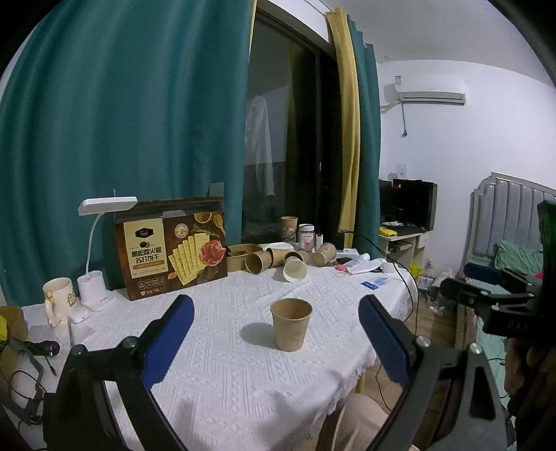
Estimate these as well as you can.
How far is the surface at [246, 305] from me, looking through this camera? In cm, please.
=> around 51.3cm
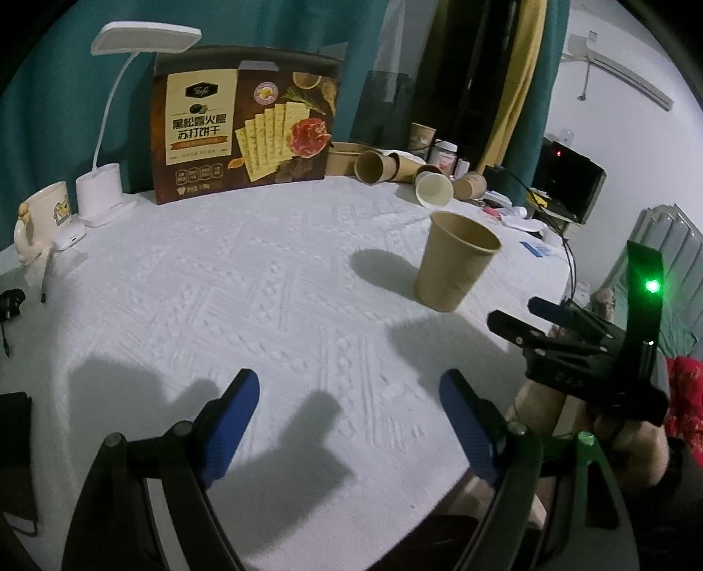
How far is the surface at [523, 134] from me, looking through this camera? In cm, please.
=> around 83.4cm
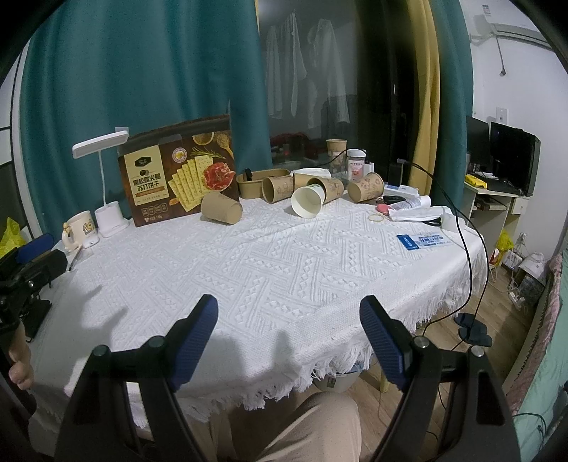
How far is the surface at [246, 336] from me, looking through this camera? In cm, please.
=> around 24.1cm
